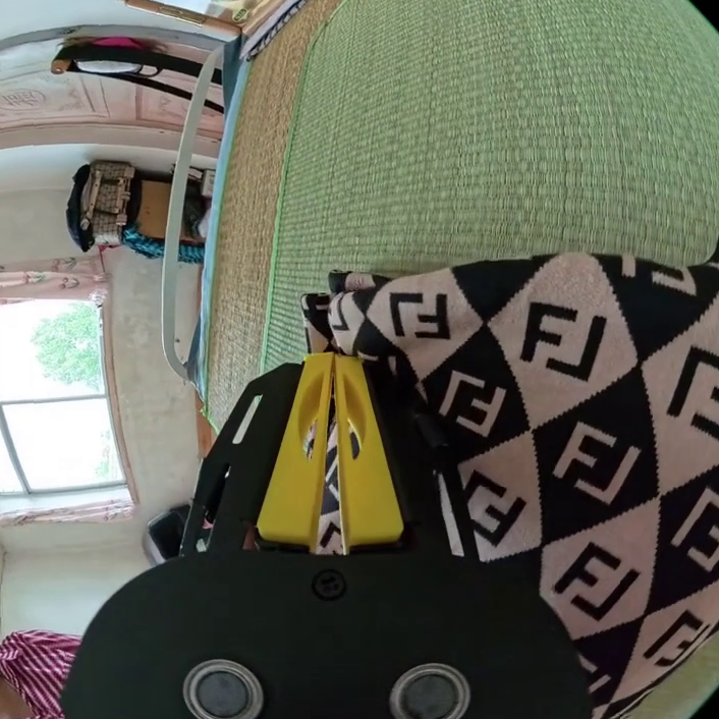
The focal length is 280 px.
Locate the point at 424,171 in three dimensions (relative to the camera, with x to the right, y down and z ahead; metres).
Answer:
(0.050, -0.137, 0.180)

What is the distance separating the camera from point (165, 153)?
3.896 feet

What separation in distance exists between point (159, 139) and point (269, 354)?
1769 millimetres

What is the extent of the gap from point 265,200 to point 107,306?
259.7 centimetres

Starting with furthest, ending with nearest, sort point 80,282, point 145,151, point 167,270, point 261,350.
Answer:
point 80,282, point 145,151, point 167,270, point 261,350

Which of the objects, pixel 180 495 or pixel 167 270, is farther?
pixel 180 495

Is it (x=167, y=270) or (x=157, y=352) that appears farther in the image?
(x=157, y=352)

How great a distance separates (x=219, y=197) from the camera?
0.531 m

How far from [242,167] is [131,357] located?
2.640 metres

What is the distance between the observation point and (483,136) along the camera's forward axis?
0.466 ft

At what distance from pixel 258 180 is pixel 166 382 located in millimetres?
2811

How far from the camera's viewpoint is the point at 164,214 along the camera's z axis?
152.4 centimetres

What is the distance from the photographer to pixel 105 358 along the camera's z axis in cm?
199.9

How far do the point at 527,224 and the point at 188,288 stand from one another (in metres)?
2.817

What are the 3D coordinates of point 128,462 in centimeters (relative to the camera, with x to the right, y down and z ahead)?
(-256.5, 117.1, 239.5)

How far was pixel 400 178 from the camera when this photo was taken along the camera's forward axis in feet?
0.645

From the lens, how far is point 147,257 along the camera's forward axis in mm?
2004

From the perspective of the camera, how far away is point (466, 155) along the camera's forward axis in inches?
6.05

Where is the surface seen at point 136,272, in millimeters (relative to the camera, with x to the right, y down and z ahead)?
(-1971, -795, 1978)

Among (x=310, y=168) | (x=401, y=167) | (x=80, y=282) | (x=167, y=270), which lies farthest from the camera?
(x=80, y=282)

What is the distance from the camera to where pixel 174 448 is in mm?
2741

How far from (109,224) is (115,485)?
3026mm

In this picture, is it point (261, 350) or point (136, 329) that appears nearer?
point (261, 350)
